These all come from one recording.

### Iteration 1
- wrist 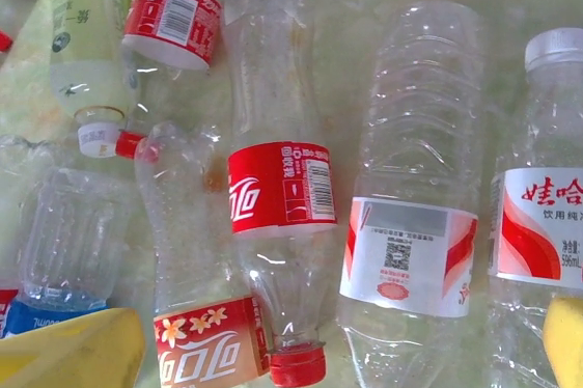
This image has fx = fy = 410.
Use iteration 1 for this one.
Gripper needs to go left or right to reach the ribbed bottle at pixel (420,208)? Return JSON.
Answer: {"estimate": "right"}
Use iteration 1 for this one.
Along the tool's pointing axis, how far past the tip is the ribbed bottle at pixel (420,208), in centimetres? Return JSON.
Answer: {"estimate_cm": 9.3}

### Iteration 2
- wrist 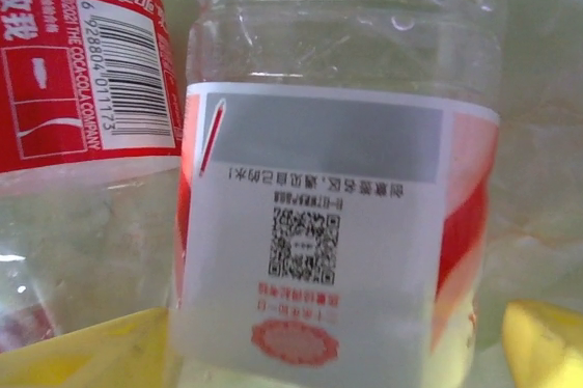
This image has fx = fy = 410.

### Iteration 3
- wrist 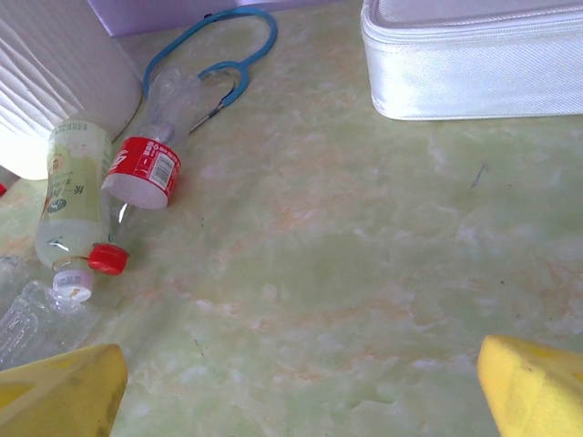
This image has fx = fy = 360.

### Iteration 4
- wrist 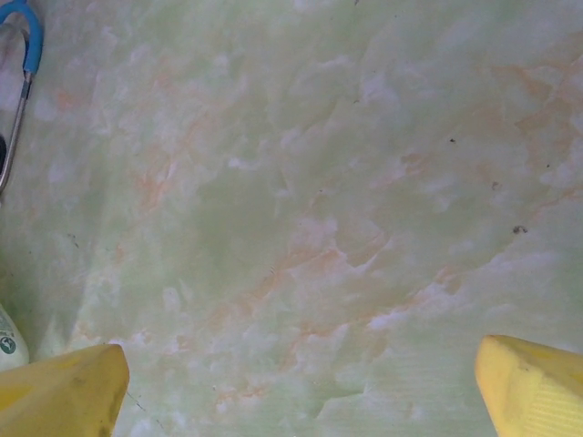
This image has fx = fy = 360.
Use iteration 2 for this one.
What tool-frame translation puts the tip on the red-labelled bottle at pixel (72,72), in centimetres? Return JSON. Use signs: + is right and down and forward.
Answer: {"right_cm": -5.7, "down_cm": -5.5, "forward_cm": 1.6}
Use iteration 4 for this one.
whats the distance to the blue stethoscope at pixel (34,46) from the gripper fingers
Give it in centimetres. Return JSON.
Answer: {"estimate_cm": 35.9}
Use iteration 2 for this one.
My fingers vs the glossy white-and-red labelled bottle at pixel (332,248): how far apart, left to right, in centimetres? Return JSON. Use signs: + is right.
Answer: {"right_cm": -0.2}
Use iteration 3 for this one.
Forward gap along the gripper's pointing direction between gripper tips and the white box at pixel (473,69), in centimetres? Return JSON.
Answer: {"estimate_cm": 22.9}
